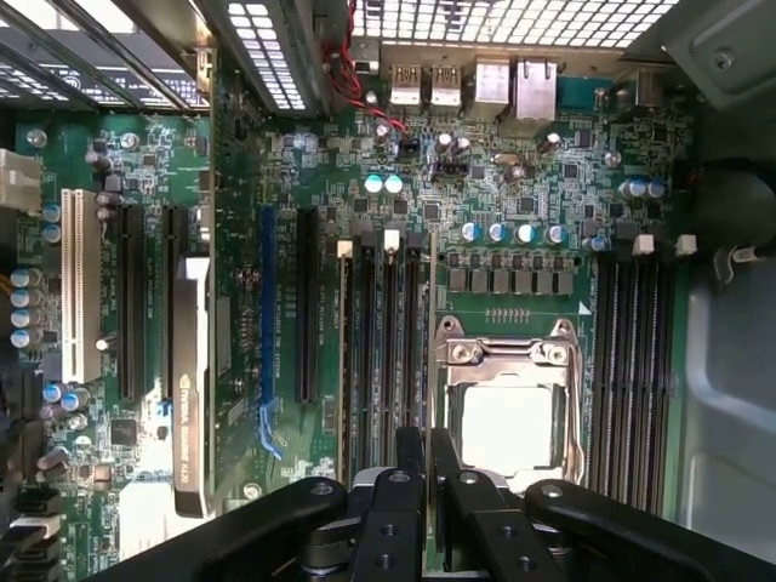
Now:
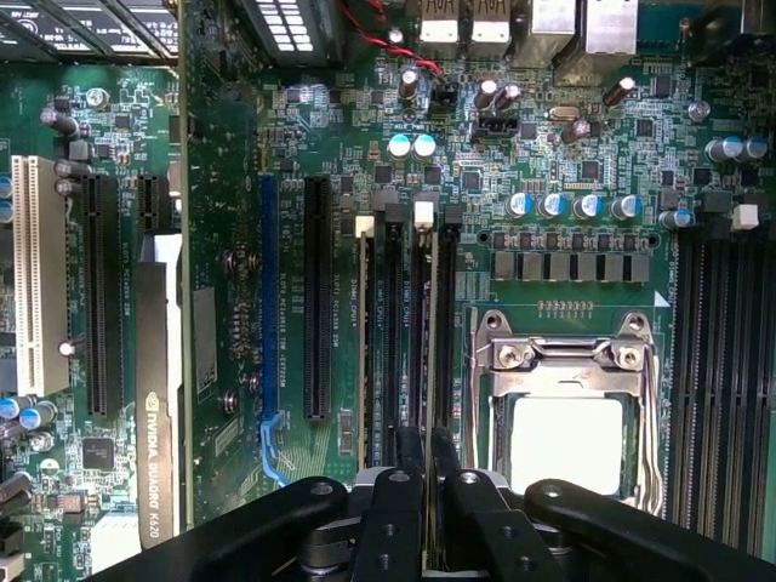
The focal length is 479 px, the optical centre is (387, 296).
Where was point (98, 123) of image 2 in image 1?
[129, 161]
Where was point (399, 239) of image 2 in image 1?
[373, 258]
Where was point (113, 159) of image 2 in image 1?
[140, 190]
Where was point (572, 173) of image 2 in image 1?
[513, 207]
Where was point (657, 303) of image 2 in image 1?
[581, 311]
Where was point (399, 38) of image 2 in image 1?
[374, 99]
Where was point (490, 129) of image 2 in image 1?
[446, 172]
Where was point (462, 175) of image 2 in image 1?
[424, 207]
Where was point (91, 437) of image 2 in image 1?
[118, 418]
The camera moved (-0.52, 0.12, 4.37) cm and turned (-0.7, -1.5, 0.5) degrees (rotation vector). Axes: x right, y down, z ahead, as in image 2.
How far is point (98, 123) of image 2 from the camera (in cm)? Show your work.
Match in image 1: (129, 161)
Lens distortion: small
With the camera's turn undone = (129, 161) rotated by (0.7, 1.5, -0.5) degrees = (143, 159)
Disparity in x = 143 − 98 = 45 px
Pixels from centre = 143 − 387 = -244 px
Depth = (focal length × move right − pixels from centre × move ahead) ÷ disparity = (479 × (-0.52) − (-244) × 4.37) ÷ 45 = (-249.08 − (-1066.28)) ÷ 45 = 817.2 ÷ 45 = 18.2 cm
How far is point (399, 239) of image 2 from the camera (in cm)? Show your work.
Match in image 1: (373, 258)
Lens distortion: small
With the camera's turn undone = (373, 258) rotated by (0.7, 1.5, -0.5) degrees = (385, 252)
Disparity in x = 385 − 399 = -14 px
Pixels from centre = 385 − 387 = -2 px
Depth = (focal length × move right − pixels from centre × move ahead) ÷ disparity = (479 × (-0.52) − (-2) × 4.37) ÷ (-14) = (-249.08 − (-8.74)) ÷ (-14) = -240.34 ÷ (-14) = 17.2 cm
